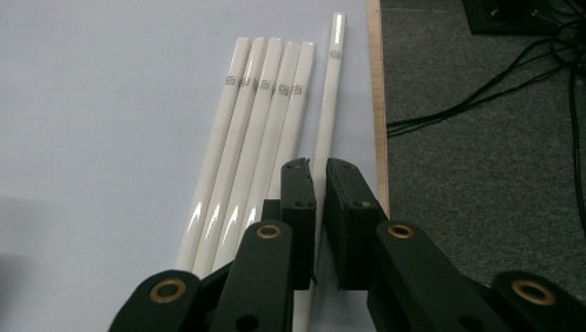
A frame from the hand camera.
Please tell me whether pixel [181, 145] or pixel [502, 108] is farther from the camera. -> pixel [502, 108]
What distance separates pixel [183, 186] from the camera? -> 12.3 cm
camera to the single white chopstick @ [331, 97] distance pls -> 14.1 cm
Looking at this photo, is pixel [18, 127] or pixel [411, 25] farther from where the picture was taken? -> pixel [411, 25]
